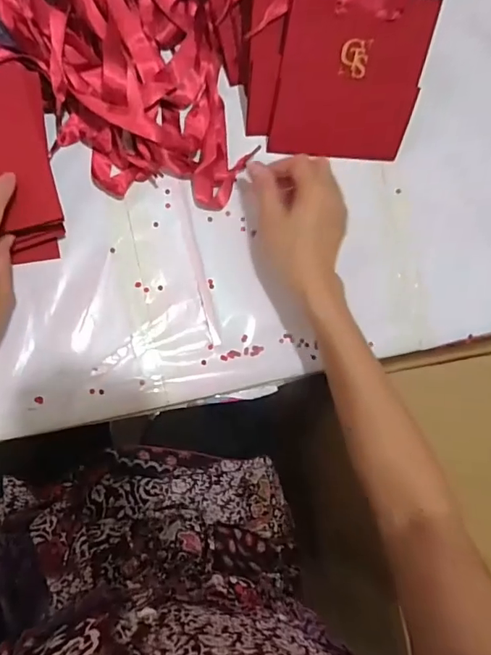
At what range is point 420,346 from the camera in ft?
1.758

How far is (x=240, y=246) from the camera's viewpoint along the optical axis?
1.647ft

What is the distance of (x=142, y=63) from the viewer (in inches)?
18.33

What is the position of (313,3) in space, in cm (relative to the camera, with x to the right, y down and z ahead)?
(5.6, -28.2, 45.9)

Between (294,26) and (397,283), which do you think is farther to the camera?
(397,283)

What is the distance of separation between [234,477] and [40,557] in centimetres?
23.3

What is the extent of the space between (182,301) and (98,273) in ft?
0.279

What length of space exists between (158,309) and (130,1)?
0.283 meters

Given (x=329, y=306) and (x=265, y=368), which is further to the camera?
(x=265, y=368)

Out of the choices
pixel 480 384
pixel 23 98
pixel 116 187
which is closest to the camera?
pixel 23 98

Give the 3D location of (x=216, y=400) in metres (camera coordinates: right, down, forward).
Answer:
(-0.033, 0.079, 0.516)

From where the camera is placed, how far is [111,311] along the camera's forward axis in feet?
1.503

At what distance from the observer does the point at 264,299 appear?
504mm

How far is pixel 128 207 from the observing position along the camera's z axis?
472 mm

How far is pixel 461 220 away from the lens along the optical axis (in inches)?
22.58

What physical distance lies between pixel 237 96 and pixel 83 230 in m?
0.212

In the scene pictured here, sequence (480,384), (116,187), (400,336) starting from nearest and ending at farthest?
1. (116,187)
2. (400,336)
3. (480,384)

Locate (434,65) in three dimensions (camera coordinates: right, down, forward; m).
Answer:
(0.200, -0.282, 0.582)

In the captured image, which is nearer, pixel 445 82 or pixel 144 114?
pixel 144 114

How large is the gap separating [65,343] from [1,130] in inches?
7.49

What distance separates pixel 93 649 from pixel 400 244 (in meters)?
0.473

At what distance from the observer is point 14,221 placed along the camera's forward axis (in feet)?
1.296

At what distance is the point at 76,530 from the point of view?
454 millimetres
